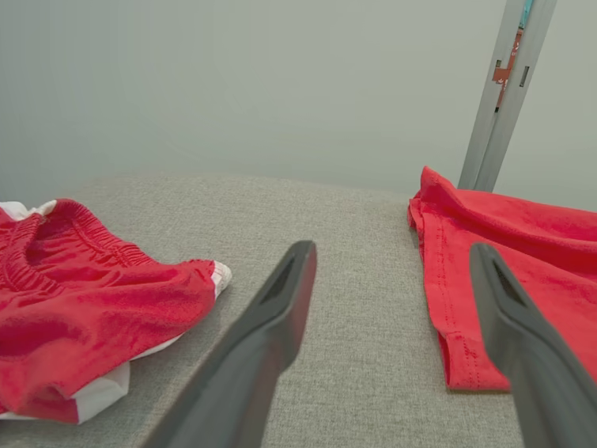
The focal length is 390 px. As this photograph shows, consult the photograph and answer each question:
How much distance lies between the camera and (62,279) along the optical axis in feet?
0.937

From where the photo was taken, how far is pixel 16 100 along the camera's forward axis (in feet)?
2.644

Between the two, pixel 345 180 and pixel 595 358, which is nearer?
pixel 595 358

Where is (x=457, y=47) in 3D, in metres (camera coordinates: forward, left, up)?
(0.615, -0.264, 0.300)

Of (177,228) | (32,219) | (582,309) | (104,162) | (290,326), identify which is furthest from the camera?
(104,162)

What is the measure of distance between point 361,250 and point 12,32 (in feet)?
2.490

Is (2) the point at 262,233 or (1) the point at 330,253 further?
(2) the point at 262,233

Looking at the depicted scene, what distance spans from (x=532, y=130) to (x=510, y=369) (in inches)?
28.90

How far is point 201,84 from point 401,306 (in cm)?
60.2

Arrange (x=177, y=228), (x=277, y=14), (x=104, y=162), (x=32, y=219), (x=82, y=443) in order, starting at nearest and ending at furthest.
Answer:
1. (x=82, y=443)
2. (x=32, y=219)
3. (x=177, y=228)
4. (x=277, y=14)
5. (x=104, y=162)

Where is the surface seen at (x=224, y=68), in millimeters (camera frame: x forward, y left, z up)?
(708, 123, 269)

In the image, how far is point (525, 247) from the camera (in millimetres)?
299

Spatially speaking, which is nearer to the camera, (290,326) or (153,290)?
(290,326)

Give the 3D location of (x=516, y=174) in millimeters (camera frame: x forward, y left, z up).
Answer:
(701, -430, 101)

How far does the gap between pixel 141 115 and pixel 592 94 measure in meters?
0.823

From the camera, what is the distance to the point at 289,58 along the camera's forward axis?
0.678 metres

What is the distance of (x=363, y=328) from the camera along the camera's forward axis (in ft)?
0.828

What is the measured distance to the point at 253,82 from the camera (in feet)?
2.330

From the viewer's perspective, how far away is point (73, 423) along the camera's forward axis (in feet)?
0.678

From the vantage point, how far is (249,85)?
0.713 metres

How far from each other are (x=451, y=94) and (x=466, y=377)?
57.8 cm

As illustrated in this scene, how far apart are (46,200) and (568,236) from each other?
3.177 feet

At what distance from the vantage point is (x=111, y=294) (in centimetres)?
20.6
